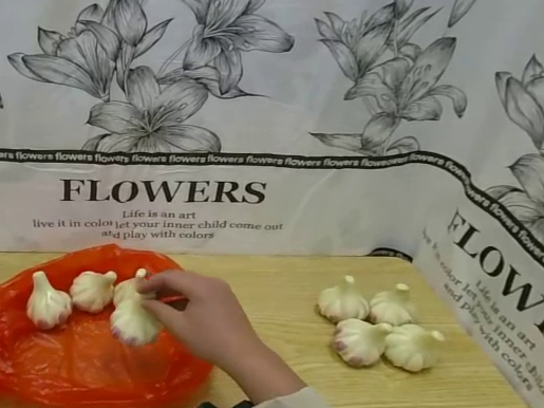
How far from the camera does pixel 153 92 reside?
2.078ft

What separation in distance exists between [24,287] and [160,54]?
36.4cm

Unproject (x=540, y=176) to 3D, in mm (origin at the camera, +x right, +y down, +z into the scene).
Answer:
(290, -35, 700)

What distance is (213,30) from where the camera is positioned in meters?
0.616

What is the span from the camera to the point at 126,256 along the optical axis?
67.5 centimetres

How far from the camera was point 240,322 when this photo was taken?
0.483 metres

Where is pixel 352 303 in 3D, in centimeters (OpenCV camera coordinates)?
(10.0, 14.6, 73.7)

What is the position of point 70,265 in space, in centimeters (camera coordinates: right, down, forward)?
(-26.0, 9.2, 64.0)

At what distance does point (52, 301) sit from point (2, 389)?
0.139m

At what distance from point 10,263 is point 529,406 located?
68.1cm

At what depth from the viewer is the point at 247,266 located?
83.8 centimetres

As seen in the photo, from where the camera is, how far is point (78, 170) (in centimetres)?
66.6

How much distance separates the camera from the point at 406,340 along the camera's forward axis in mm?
694

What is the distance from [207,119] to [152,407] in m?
0.398

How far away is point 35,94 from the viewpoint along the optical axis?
23.10 inches

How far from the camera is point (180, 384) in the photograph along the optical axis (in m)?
0.566
